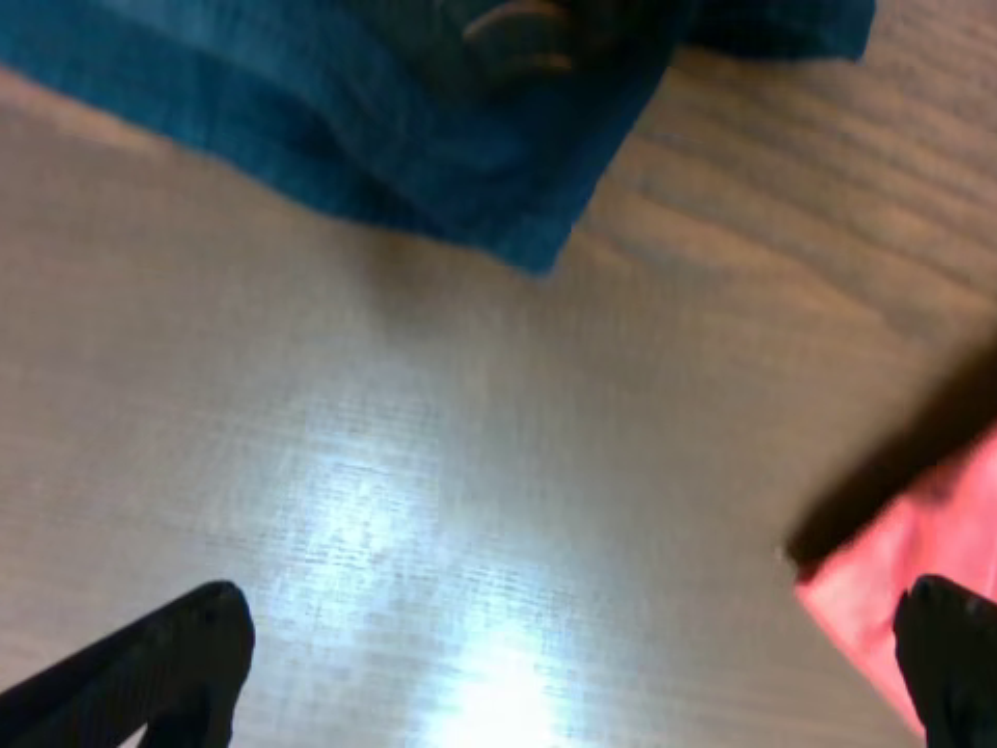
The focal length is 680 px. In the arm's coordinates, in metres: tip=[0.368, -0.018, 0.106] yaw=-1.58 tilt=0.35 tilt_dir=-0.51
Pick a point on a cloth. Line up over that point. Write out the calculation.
Cloth: at (268, 82)
Spot straight below the gripper: (509, 426)
Gap right in the picture: about -0.062 m
Gap up in the picture: about 0.095 m
Picture right, in the arm's axes = (cos(yaw), sin(yaw)) = (cos(-1.58), sin(-1.58)) = (-0.009, -1.000)
Picture up, in the arm's axes = (-sin(yaw), cos(yaw)) = (1.000, -0.009)
Move = gap right * picture right + gap up * picture up = -0.062 * (-0.009, -1.000) + 0.095 * (1.000, -0.009) = (0.096, 0.061) m
New position = tip + move = (0.368, -0.018) + (0.096, 0.061) = (0.464, 0.043) m
Length of the move = sqrt(0.096^2 + 0.061^2) = 0.114 m
Lined up already (within 0.02 m)? 0.114 >= 0.02, so no
